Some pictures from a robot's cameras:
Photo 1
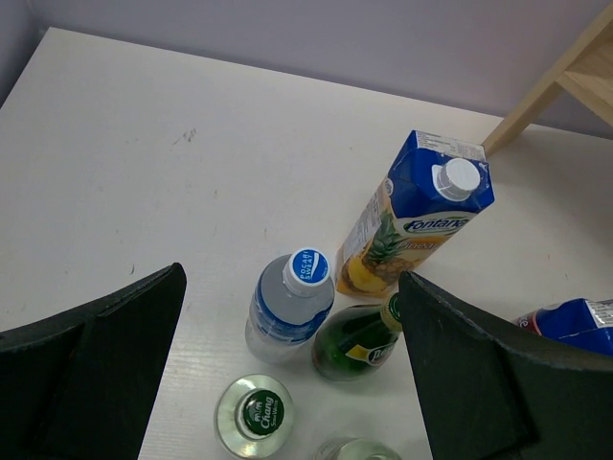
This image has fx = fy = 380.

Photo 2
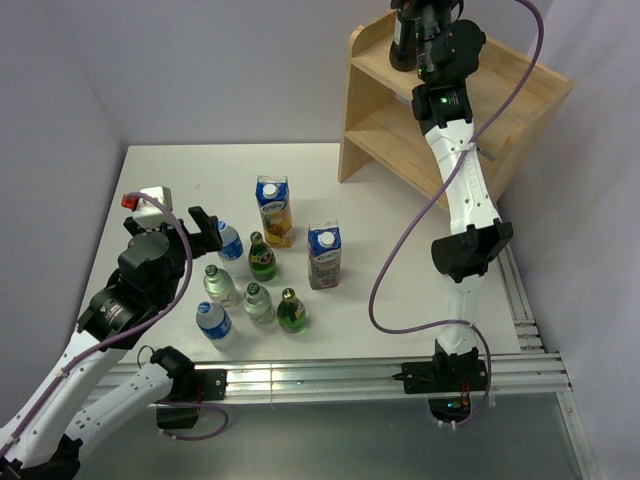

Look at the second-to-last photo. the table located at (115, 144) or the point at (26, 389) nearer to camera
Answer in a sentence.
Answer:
Out of the table located at (115, 144) and the point at (26, 389), closest to the camera is the point at (26, 389).
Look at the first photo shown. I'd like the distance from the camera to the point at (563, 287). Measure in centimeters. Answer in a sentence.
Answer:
The depth of the point at (563, 287) is 55.2 cm.
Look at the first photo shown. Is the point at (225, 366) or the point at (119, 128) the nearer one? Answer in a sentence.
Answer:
Of the point at (225, 366) and the point at (119, 128), the shallower in depth is the point at (225, 366).
